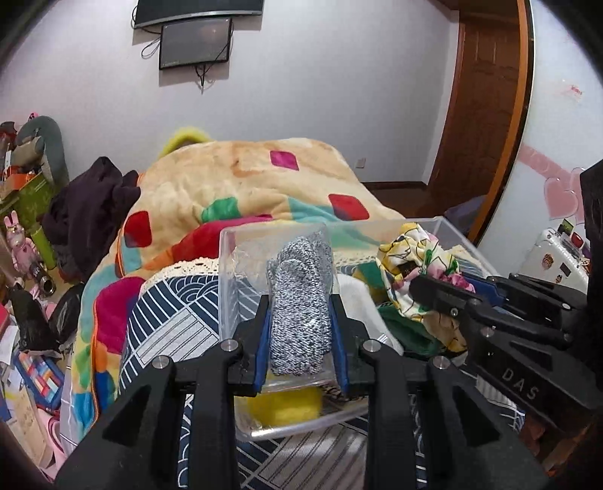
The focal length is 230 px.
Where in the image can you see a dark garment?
(91,204)

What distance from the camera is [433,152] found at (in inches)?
74.85

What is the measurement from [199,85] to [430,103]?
1.878 metres

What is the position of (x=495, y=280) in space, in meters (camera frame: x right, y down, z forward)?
(0.127, 0.024, 0.112)

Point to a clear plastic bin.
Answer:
[450,230]

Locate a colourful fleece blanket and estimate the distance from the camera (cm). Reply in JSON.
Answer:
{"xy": [241, 177], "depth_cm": 57.2}

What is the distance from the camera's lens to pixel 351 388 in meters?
0.063

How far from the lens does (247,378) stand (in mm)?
65

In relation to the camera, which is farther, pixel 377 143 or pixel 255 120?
pixel 377 143

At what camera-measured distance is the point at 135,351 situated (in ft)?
0.507

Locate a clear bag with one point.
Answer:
(300, 298)

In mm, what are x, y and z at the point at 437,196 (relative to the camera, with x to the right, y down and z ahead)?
(1340, -467, 1988)

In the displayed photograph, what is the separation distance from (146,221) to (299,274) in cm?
49.8

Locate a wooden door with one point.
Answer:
(482, 102)

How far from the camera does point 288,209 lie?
1.549ft

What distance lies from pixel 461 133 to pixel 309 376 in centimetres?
226.9

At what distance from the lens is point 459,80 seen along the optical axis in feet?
4.327

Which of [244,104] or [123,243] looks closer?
[123,243]

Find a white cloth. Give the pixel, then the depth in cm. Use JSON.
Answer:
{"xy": [358, 302], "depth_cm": 14.7}

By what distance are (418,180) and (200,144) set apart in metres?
2.167

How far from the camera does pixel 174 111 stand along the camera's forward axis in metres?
1.031

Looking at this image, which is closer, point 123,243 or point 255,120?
point 123,243

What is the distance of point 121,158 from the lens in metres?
1.037
